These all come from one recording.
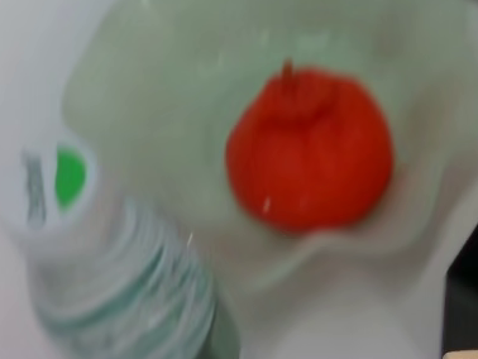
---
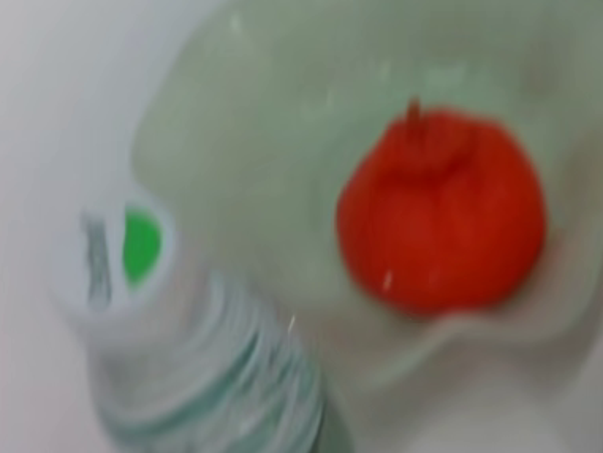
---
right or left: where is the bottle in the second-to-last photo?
left
